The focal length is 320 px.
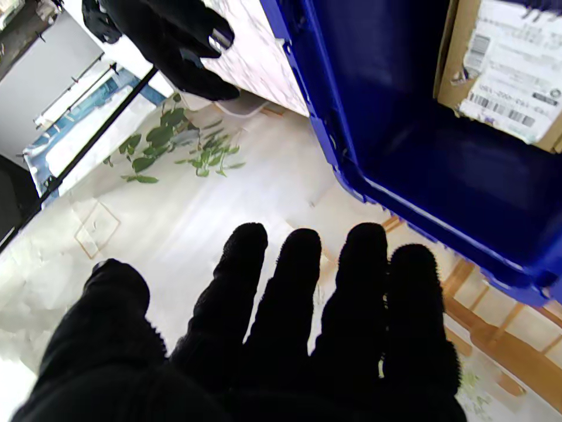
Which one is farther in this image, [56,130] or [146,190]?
[56,130]

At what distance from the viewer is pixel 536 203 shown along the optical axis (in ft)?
0.881

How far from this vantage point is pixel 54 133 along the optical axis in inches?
106.84

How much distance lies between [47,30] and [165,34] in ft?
12.164

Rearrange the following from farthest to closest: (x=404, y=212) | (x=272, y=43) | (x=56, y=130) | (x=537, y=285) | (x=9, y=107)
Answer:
(x=9, y=107) > (x=56, y=130) > (x=272, y=43) > (x=404, y=212) > (x=537, y=285)

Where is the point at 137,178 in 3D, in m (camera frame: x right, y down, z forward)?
(-0.362, -0.081, 0.780)

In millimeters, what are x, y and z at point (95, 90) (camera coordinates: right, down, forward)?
(-1712, -1109, 2842)

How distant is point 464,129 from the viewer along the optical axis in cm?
32.4

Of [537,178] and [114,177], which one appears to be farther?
[114,177]

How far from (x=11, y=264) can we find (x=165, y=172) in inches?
20.09

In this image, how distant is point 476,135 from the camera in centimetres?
31.7

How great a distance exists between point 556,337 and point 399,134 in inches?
18.38

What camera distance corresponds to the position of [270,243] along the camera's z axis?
27.36 inches

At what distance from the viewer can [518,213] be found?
270 millimetres

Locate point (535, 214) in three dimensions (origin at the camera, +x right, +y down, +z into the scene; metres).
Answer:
(0.196, 0.003, 0.265)

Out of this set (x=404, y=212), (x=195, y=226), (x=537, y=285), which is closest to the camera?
(x=537, y=285)

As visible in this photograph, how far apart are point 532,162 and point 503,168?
0.020 metres

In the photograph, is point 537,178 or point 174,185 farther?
point 174,185

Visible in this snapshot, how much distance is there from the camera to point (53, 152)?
8.363 ft

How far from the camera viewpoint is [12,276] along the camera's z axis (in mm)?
786

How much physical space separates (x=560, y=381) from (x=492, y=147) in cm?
44.7

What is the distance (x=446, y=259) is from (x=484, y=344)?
5.94 inches

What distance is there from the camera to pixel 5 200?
11.824ft
